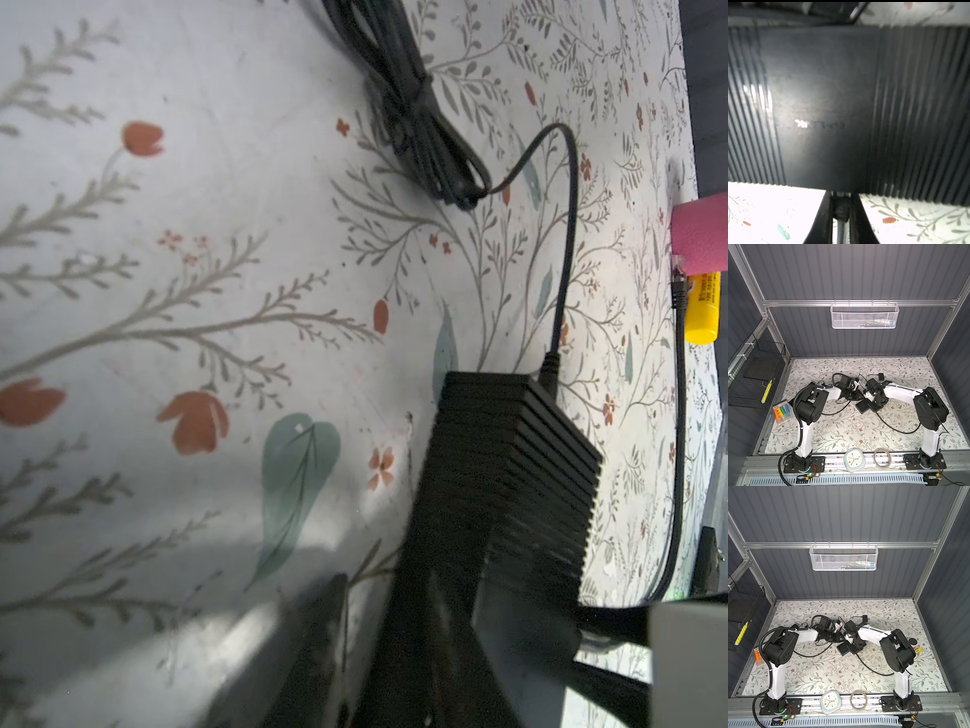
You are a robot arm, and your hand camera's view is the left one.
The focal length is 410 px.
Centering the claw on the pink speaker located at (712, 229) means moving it 27.3 cm to the right and 3.0 cm up.
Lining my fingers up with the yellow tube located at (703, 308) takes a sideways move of 29.4 cm to the right.
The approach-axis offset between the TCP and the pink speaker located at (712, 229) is 28.3 cm.
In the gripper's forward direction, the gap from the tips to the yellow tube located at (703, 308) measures 29.0 cm.
